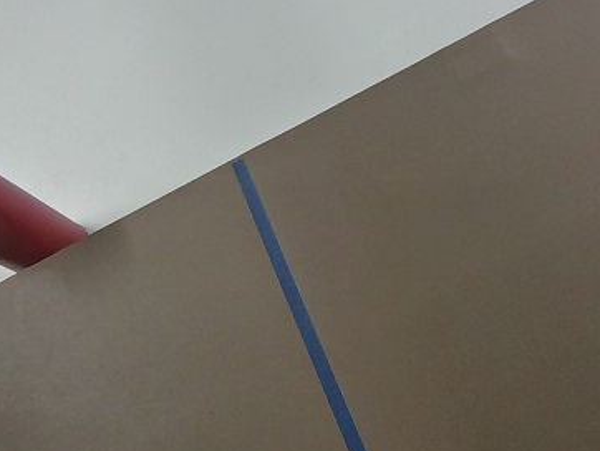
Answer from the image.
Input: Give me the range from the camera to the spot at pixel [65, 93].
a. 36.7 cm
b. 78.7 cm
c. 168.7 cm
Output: b. 78.7 cm
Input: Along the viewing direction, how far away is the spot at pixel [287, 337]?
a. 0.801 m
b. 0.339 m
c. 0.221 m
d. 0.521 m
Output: d. 0.521 m
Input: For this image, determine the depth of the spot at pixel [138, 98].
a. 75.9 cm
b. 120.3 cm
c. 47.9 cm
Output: a. 75.9 cm
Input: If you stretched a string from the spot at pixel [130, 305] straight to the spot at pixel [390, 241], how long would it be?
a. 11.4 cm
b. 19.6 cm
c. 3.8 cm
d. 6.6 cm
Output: b. 19.6 cm
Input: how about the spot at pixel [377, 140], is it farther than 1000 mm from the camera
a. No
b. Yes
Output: a. No
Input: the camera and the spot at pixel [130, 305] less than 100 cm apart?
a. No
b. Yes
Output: b. Yes
